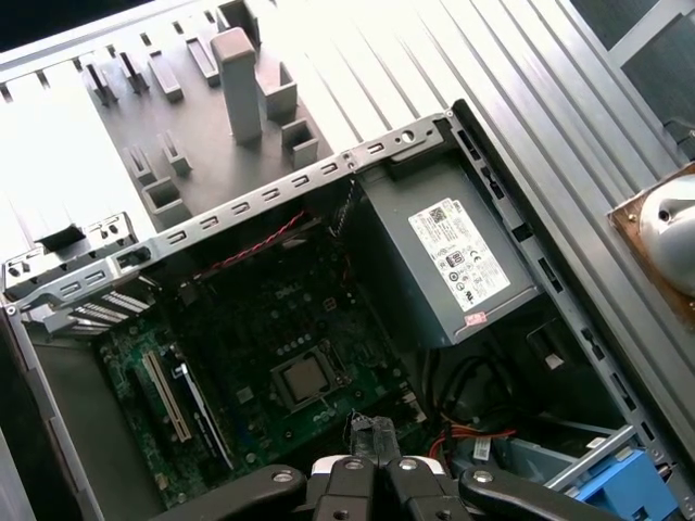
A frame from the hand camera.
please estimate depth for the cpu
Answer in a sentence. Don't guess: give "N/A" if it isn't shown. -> The camera is 40.6cm from the cpu.
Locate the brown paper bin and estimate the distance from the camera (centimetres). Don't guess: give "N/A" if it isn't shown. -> N/A
